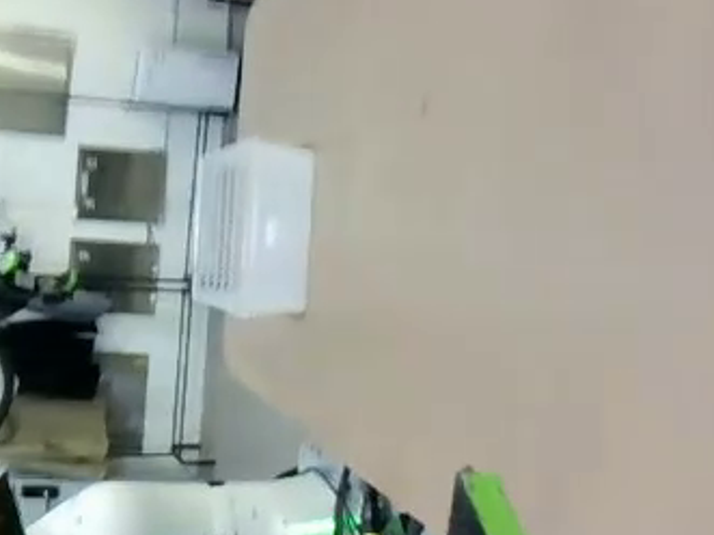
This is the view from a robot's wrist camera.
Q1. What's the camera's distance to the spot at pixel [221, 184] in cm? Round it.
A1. about 109 cm

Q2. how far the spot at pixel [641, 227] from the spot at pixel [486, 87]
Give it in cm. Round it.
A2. about 20 cm

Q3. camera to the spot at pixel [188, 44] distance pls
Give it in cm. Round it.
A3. about 420 cm

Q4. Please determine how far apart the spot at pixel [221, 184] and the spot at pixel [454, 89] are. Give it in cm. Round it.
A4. about 53 cm

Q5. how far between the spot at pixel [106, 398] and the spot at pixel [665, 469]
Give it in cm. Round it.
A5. about 398 cm

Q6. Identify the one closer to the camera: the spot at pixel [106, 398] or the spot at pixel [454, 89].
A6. the spot at pixel [454, 89]

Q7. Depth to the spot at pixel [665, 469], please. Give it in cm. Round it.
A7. about 41 cm

